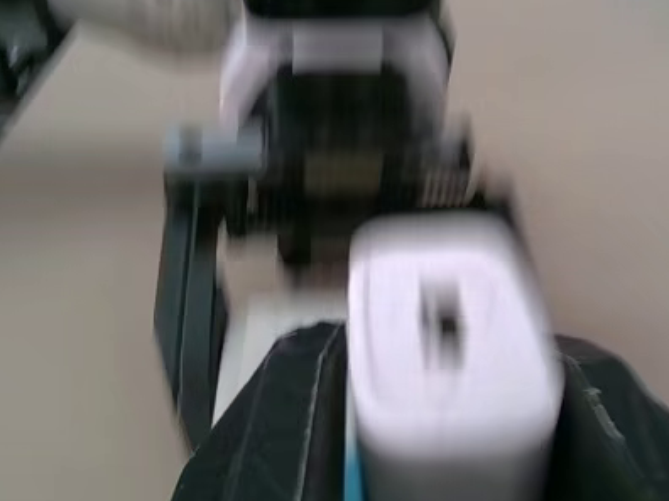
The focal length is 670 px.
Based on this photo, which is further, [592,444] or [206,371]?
[206,371]

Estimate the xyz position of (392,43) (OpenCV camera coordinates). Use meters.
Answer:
(0.014, -0.047, 0.155)

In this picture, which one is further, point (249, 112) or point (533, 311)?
point (249, 112)

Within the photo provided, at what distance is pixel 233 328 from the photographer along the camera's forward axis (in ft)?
0.481

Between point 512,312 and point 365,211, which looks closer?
point 512,312

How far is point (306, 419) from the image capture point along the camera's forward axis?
2.71 inches

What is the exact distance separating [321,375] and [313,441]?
13mm

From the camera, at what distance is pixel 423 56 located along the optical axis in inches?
6.37

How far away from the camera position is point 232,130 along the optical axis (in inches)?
6.42

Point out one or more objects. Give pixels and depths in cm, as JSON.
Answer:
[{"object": "white charger", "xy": [450, 392], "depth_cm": 7.3}]

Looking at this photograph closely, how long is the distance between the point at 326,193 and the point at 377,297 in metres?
0.079

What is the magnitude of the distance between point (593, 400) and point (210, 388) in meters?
0.086

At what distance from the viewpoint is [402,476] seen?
2.82 inches

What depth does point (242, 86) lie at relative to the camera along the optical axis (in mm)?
176

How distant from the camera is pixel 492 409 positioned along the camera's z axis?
70 mm

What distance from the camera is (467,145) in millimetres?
166

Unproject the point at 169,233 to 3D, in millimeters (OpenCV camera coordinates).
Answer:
(-38, -4, 156)

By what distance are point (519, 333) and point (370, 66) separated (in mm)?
98
